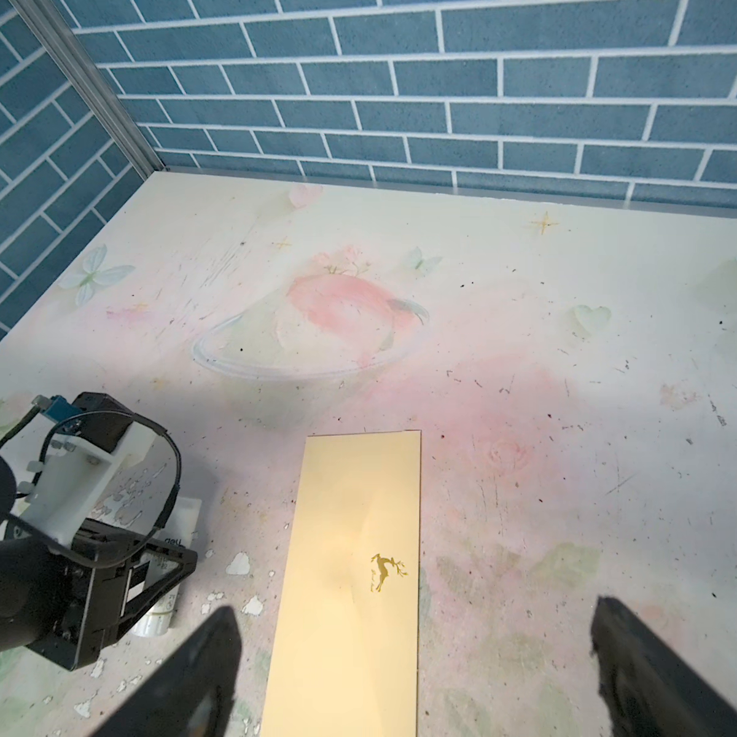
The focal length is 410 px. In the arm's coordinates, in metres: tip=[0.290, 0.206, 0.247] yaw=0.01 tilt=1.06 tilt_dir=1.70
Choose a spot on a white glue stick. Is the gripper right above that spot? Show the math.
White glue stick: pixel (182, 523)
Going straight down, the gripper lands at: (475, 659)
Error right in the picture ~ -0.256 m
Error up in the picture ~ 0.101 m
Picture right, in the arm's axes = (cos(yaw), sin(yaw)) = (cos(0.01), sin(0.01)) = (1.000, 0.010)
Picture up, in the arm's axes = (-sin(yaw), cos(yaw)) = (-0.010, 1.000)
Move = error right * picture right + error up * picture up = -0.256 * (1.000, 0.010) + 0.101 * (-0.010, 1.000) = (-0.257, 0.098) m
Goal = tip + move = (0.290, 0.206) + (-0.257, 0.098) = (0.033, 0.304) m
Distance to move = sqrt((-0.257)**2 + 0.098**2) = 0.275 m
Lined up (within 0.02 m)? 0.275 >= 0.02, so no
